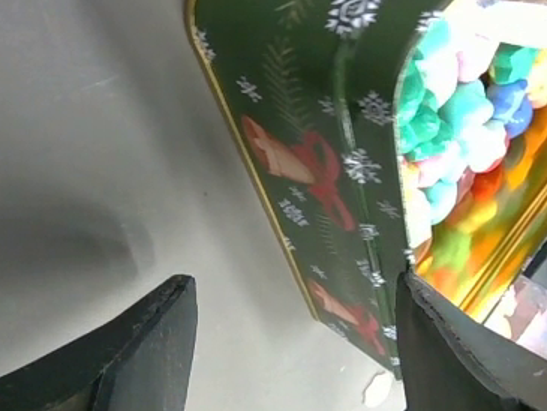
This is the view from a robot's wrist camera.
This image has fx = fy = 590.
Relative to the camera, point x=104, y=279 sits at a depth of 0.144 m.
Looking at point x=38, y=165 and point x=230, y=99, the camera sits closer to point x=38, y=165.
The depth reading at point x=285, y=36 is 0.114 m.
